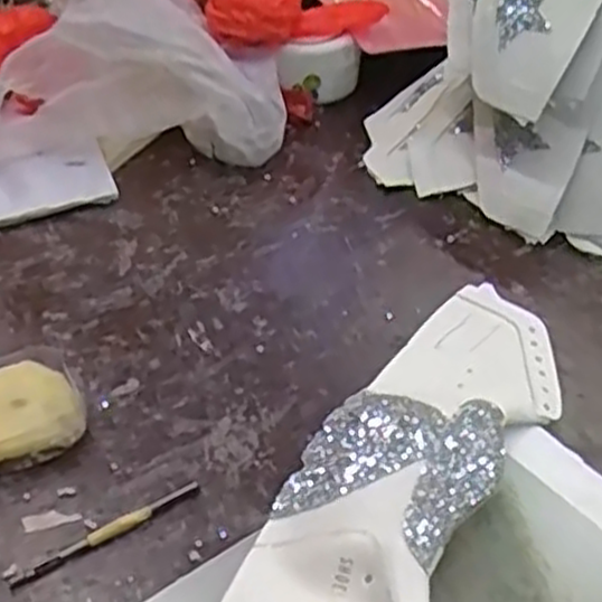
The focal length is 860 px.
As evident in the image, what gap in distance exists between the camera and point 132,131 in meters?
0.680

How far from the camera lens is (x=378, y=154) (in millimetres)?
709

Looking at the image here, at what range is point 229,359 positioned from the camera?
0.520 metres

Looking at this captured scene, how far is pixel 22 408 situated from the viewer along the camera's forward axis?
456mm

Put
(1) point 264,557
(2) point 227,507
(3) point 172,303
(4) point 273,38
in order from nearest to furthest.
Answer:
(1) point 264,557
(2) point 227,507
(3) point 172,303
(4) point 273,38

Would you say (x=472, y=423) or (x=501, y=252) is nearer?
(x=472, y=423)

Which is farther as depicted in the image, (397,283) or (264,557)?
(397,283)

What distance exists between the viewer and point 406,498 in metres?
0.354

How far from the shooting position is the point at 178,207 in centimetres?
65.2

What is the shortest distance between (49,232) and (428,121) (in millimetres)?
316

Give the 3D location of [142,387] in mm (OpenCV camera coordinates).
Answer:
(-92, 50, 499)

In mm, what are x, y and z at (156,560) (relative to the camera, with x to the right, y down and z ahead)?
(-69, 123, 411)

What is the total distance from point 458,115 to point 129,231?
27.4cm

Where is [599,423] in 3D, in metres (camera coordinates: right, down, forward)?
(0.164, 0.067, 0.488)

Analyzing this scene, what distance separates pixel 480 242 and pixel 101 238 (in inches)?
10.73

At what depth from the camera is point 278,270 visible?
1.942ft

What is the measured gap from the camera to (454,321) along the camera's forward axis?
0.541 m

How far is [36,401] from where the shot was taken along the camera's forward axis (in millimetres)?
461

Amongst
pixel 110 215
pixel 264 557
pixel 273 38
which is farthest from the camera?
pixel 273 38

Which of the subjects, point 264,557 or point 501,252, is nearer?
point 264,557

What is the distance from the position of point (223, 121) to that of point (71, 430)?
0.298 metres

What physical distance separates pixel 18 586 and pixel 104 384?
0.133m

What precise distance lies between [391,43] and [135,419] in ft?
1.464
